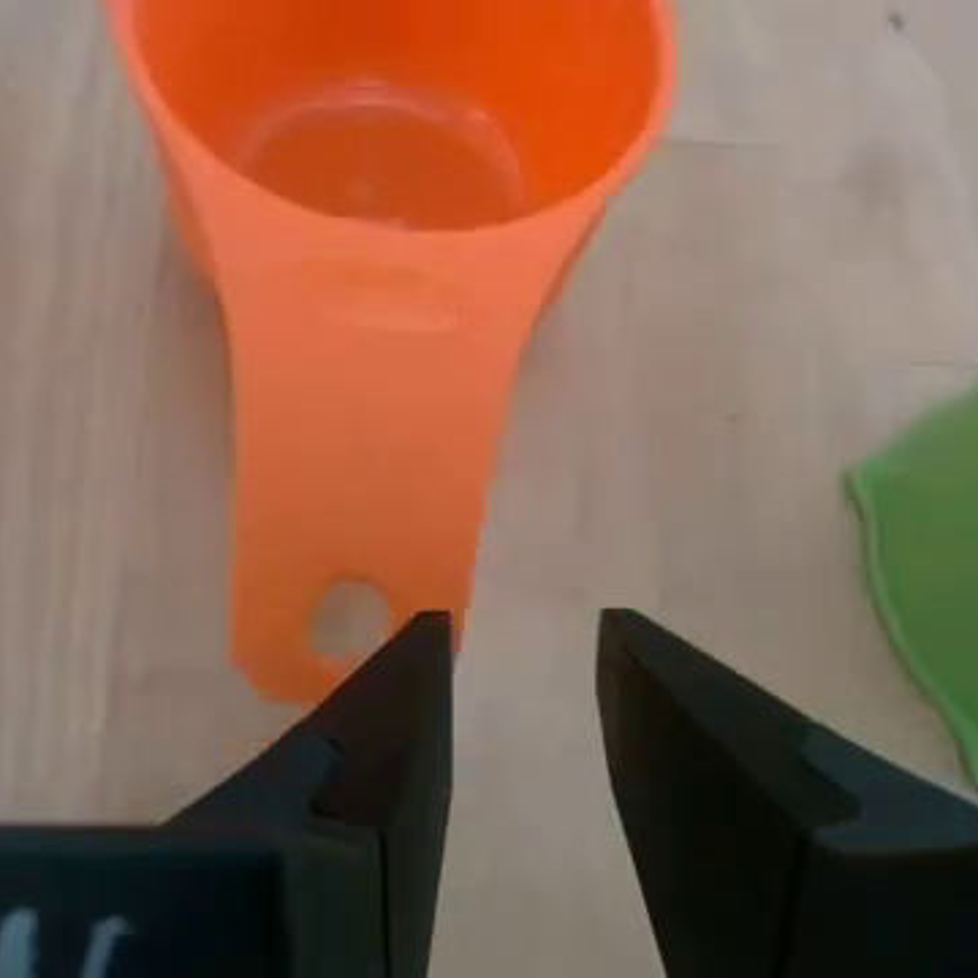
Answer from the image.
Q1. State whether the fingertips appear to the right or left of the orange cup in the image.
A1. right

Q2. In the camera frame, which vertical direction should the end effector take to move away from the orange cup: up or down?
A2. down

